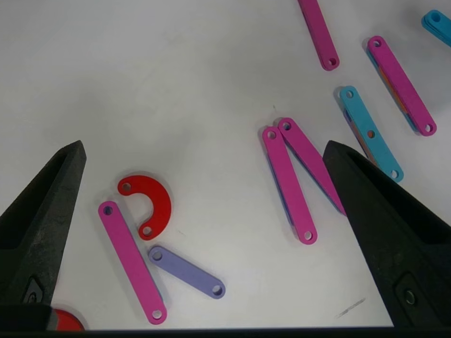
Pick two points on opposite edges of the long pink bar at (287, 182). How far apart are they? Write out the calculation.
Real size ≈ 13.0 cm
Endpoints: (267, 127), (309, 243)
Size in pixels = √((309 − 267)² + (243 − 127)²) = 123 px
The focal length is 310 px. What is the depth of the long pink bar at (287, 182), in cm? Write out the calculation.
Distance from the camera = focal length × real size / size in pixels = 310 × 13.0 / 123 = 32.8 cm
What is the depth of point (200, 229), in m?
0.32
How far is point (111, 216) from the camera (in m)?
0.31
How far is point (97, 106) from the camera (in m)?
0.33
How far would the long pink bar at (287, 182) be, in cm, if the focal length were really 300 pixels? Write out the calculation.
Distance from the camera = focal length × real size / size in pixels = 300 × 13.0 / 123 = 31.7 cm
